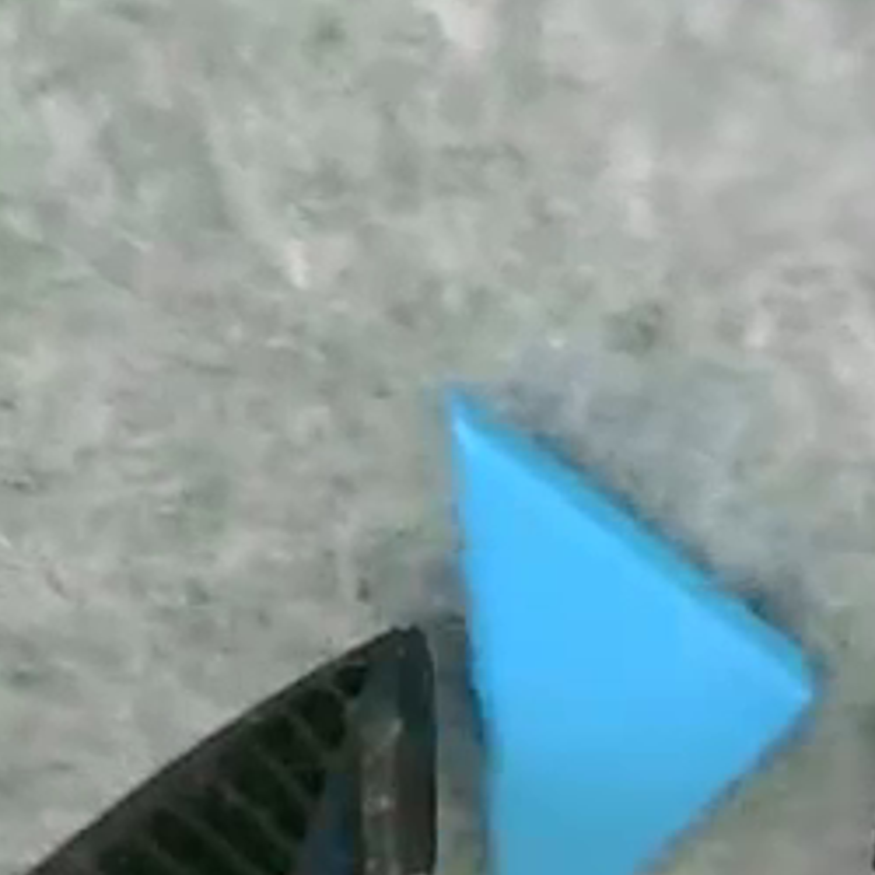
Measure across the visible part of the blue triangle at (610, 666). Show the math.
Actual size ≈ 2.5 cm
Endpoints: (467, 683), (798, 644)
Size in the image = sqrt((798 - 467)^2 + (683 - 644)^2) = 333 px
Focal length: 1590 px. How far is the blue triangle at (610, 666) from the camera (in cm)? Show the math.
Depth = focal length * actual size / size in the image = 1590 * 2.5 / 333 = 11.9 cm
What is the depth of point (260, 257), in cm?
11.0
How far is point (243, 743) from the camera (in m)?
0.108
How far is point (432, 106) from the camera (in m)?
0.105
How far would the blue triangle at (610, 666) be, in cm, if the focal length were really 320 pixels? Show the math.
Depth = focal length * actual size / size in the image = 320 * 2.5 / 333 = 2.4 cm
